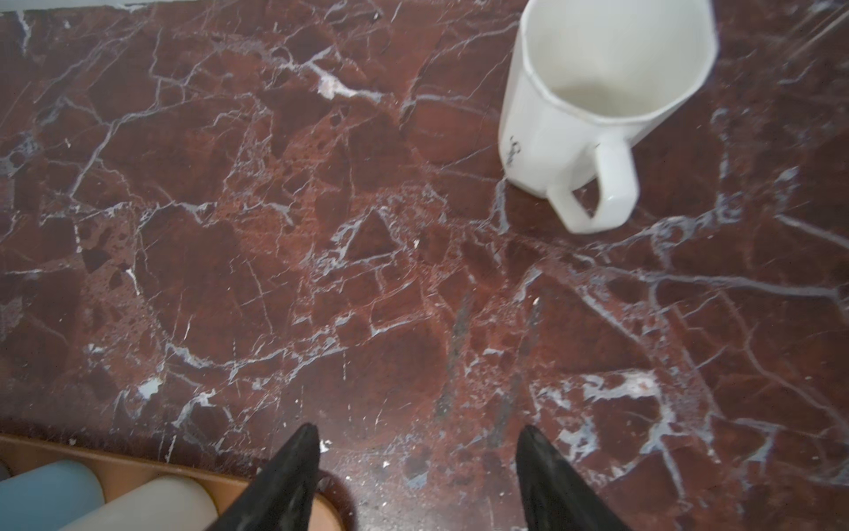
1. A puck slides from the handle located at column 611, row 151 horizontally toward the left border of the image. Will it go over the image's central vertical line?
yes
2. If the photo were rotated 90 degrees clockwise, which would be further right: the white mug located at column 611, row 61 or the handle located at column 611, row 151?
the white mug
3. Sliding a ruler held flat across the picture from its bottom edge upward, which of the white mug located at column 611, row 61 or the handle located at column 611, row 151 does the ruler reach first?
the handle
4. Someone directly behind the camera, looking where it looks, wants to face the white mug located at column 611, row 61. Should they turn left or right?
right
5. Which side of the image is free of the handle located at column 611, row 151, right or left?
left
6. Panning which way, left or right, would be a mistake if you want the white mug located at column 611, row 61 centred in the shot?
left
